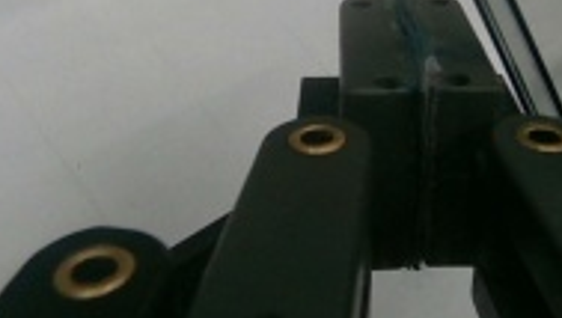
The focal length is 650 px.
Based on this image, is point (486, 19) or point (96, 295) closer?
point (96, 295)

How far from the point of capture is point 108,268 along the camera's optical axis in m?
0.068

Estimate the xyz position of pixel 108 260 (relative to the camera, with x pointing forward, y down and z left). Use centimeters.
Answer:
(6.8, 1.0, 1.7)

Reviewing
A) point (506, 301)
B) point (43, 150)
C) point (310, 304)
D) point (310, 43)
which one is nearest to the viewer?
point (310, 304)

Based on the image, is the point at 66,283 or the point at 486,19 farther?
the point at 486,19

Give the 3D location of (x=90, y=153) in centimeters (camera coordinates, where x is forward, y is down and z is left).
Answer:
(13.8, -0.2, 3.8)

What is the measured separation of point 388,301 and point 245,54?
66 millimetres

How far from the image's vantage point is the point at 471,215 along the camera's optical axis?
8.6 cm

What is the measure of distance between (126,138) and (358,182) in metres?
0.081

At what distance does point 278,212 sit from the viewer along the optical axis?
6.7 centimetres

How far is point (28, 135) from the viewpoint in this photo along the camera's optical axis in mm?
137

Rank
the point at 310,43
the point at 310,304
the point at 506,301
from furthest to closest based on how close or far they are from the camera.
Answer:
the point at 310,43 > the point at 506,301 > the point at 310,304

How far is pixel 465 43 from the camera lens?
0.295 feet

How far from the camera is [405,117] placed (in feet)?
0.274

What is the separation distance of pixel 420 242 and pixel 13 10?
110mm

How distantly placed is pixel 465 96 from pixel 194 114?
0.256 ft

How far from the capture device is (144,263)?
2.60 inches

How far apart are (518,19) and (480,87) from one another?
114 mm

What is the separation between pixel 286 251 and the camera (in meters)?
0.062

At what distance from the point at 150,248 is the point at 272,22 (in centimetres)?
10.5

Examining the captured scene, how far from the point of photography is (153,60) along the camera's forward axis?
0.151m

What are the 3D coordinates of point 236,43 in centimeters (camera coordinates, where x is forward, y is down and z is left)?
(15.8, -2.8, 1.1)
